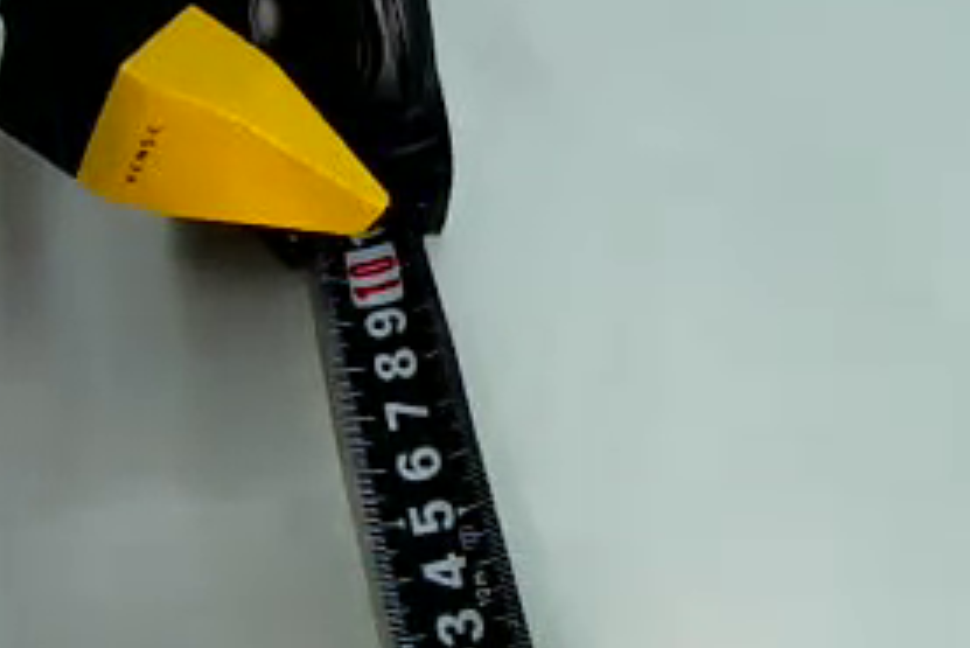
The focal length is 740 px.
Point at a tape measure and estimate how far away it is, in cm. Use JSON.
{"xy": [439, 569], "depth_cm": 11.3}
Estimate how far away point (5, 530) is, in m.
0.143
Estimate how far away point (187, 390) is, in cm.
15.3
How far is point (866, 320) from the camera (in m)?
0.153
